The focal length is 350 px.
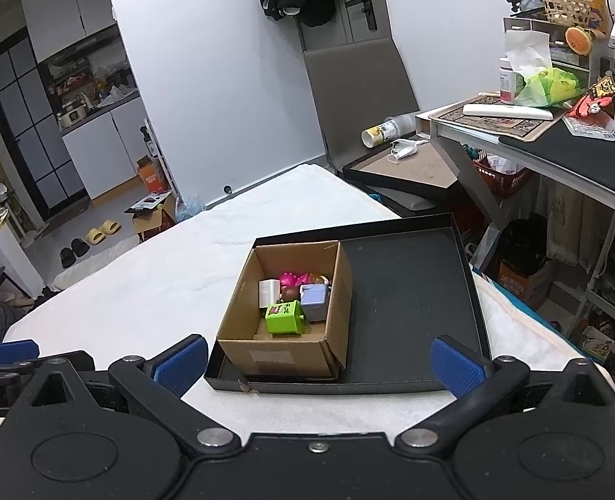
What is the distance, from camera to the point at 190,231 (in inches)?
35.51

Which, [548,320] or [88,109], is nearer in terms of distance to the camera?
[548,320]

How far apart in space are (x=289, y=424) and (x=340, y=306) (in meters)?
0.177

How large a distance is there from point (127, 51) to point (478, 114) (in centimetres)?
160.2

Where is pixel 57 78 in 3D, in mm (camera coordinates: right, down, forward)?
(-2303, -1568, 2269)

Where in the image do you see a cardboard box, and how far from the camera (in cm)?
(280, 351), 42.1 cm

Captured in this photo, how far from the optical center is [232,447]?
0.175 ft

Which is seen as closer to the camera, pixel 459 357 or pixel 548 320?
pixel 459 357

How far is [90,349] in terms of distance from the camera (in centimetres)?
61.9

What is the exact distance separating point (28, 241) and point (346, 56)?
124.86 inches

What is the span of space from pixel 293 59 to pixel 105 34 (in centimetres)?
183.4

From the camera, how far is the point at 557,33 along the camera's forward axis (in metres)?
0.455

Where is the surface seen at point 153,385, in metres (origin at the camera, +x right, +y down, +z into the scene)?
(-0.037, 0.032, 0.073)

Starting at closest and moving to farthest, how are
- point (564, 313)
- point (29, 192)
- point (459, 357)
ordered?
point (459, 357) < point (564, 313) < point (29, 192)

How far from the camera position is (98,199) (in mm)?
2604

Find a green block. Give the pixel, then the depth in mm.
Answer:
(284, 317), 508 mm

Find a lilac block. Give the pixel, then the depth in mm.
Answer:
(314, 301), 516 mm

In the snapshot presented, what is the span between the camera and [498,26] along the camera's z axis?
27.13 inches

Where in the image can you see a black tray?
(410, 282)

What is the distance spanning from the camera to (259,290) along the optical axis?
57.4 cm

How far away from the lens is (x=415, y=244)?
0.636m
